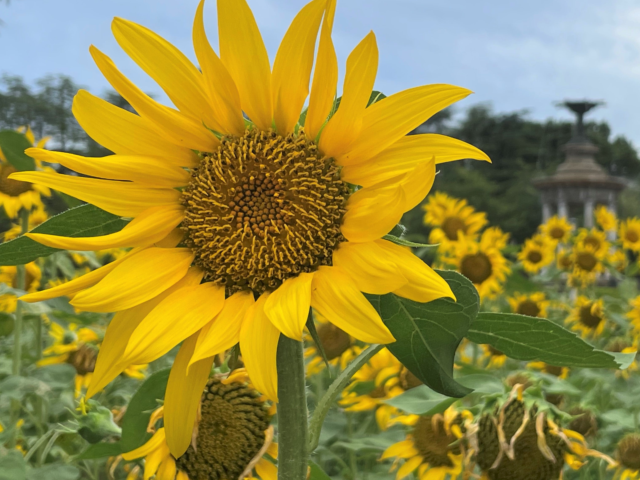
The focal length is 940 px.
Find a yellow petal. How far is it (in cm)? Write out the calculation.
Position in the image: (103, 191)
Opposite edges: (9, 176), (177, 203)
Apparent size = √((177 − 9)² + (203 − 176)²) = 170 px
True size ≈ 8.5 cm
Depth = focal length × true size ÷ apparent size = 940 × 8.5 ÷ 170 = 47.0 cm
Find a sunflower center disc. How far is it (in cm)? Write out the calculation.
Position in the image: (264, 209)
Opposite edges: (194, 260), (333, 163)
Apparent size = √((333 − 194)² + (260 − 163)²) = 169 px
True size ≈ 8.6 cm
Depth = focal length × true size ÷ apparent size = 940 × 8.6 ÷ 169 = 47.8 cm
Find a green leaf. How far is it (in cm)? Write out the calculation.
Position in the image: (540, 342)
Opposite edges: (471, 325), (631, 363)
Apparent size = √((631 − 471)² + (363 − 325)²) = 164 px
True size ≈ 7.9 cm
Depth = focal length × true size ÷ apparent size = 940 × 7.9 ÷ 164 = 45.3 cm
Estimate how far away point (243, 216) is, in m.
0.484
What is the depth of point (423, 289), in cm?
40.9
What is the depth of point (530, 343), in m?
0.449
